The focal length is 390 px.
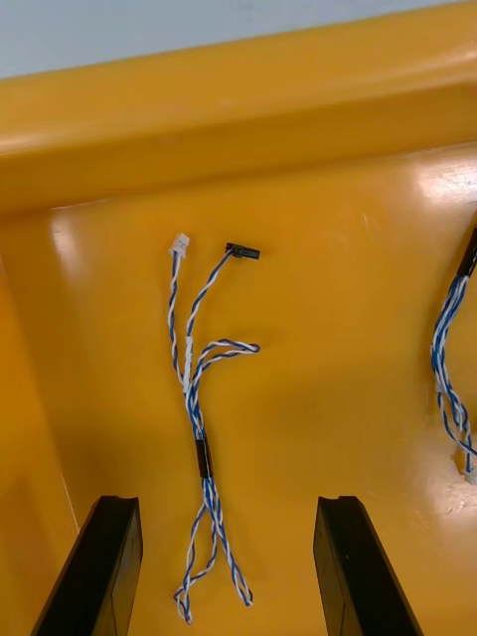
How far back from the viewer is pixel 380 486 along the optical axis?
0.564 feet

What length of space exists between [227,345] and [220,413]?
0.123 feet

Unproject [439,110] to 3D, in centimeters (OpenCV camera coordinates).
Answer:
(5.1, -5.1, 9.5)

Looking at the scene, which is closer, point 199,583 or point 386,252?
point 386,252

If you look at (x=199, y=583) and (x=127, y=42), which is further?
(x=199, y=583)

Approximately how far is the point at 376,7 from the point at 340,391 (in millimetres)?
140

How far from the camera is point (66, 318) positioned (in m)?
0.155

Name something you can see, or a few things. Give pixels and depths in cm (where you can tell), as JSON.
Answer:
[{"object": "blue-and-white cable", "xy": [192, 397]}, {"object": "black sleeve", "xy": [204, 457], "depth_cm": 16.4}]

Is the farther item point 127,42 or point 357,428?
point 357,428

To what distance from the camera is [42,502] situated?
15.7 cm

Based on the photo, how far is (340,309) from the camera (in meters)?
0.153

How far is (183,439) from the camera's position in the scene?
0.168 m

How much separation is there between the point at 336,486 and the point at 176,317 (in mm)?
102

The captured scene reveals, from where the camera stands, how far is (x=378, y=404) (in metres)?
0.162

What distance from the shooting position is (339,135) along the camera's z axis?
0.104 metres

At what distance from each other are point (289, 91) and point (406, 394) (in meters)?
0.129

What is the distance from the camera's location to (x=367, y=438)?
0.545 ft

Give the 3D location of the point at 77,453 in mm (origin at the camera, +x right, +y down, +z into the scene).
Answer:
(-66, 59, 169)
